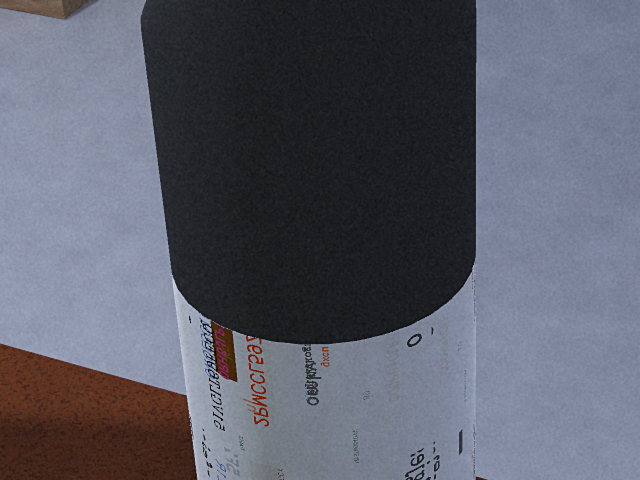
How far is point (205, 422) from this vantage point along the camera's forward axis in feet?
1.575

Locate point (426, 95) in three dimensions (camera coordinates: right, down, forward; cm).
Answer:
(2.6, -3.6, 40.8)

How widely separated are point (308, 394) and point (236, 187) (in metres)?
0.067

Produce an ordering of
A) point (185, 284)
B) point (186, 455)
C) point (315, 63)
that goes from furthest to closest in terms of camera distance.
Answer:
point (186, 455) → point (185, 284) → point (315, 63)

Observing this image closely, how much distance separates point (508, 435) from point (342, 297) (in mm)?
1177

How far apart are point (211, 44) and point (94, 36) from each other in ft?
6.399

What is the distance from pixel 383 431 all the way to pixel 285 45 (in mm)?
122

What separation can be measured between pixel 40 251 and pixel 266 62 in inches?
59.74

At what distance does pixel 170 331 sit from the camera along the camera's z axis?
5.723 ft

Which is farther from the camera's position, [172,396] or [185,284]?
[172,396]

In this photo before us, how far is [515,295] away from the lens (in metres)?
1.765

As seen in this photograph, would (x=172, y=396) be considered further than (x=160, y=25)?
Yes

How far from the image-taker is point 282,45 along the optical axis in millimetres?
394

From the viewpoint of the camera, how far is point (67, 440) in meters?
0.648

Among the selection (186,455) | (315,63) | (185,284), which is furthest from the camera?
(186,455)

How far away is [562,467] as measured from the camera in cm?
154.1

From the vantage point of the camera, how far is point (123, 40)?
90.55 inches

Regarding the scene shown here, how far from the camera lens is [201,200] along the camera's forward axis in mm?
427

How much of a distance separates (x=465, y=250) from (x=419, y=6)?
0.079 metres

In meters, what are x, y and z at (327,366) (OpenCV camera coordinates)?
(0.002, 0.034, 0.443)

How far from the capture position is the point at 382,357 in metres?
0.445

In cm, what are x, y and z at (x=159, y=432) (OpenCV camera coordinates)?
(-6.3, 7.6, 64.9)
